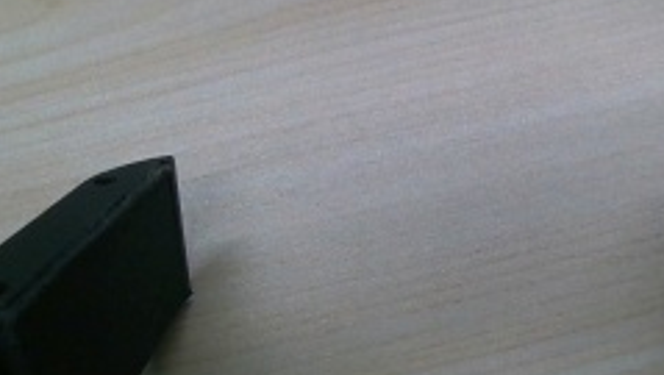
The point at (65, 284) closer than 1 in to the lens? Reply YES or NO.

NO

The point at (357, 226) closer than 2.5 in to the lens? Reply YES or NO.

NO

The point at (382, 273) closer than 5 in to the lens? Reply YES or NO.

YES

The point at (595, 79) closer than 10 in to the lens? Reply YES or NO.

YES

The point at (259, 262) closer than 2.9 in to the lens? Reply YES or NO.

NO

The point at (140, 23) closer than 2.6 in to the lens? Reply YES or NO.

NO

